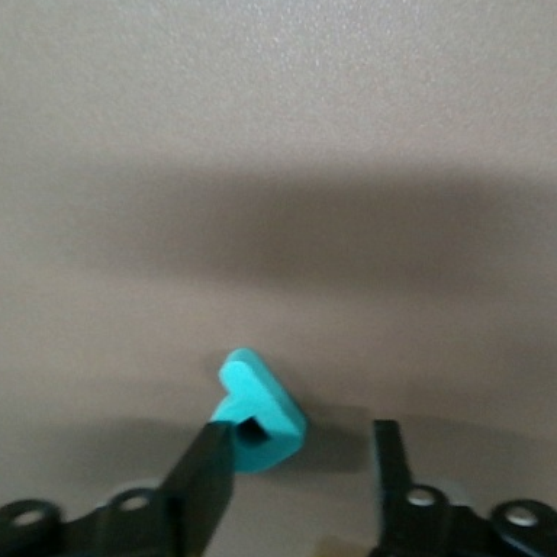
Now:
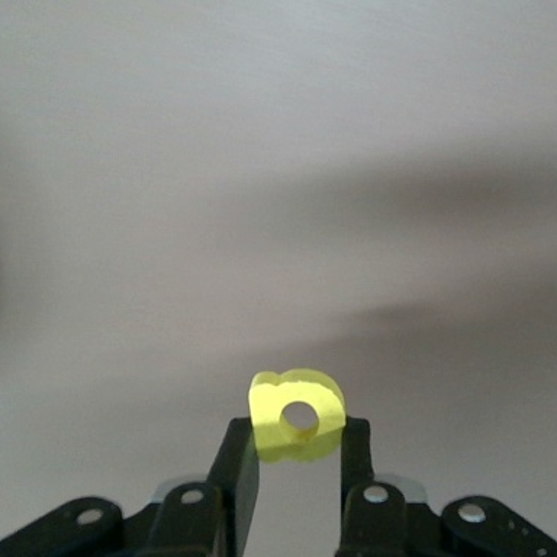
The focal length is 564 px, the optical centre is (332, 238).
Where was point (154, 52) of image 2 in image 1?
out of view
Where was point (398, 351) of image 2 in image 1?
[111, 477]
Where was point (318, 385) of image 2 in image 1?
moved
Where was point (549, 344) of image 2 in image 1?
[319, 527]
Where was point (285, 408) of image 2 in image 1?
moved
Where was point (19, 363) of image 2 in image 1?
out of view
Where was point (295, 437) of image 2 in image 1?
moved
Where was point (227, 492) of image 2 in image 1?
on the gripper
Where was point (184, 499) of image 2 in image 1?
on the gripper
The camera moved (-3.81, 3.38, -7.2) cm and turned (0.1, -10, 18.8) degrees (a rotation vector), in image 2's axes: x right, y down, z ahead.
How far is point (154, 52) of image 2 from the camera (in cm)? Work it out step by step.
In image 1: out of view, so can't triangulate
Depth ≈ 22.4 cm
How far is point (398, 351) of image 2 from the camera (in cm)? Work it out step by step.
In image 1: (111, 477)
Lens distortion: small
Without the rotation = (111, 477) rotated by (-0.1, 10, -18.8) degrees = (300, 510)
Disparity in y = 510 − 351 = 159 px
Pixels from centre = 510 − 238 = 272 px
Depth = (focal length × move down − pixels from centre × move ahead) ÷ disparity = (564 × 3.38 − 272 × (-7.2)) ÷ 159 = (1906.32 − (-1958.4)) ÷ 159 = 3864.72 ÷ 159 = 24.3 cm
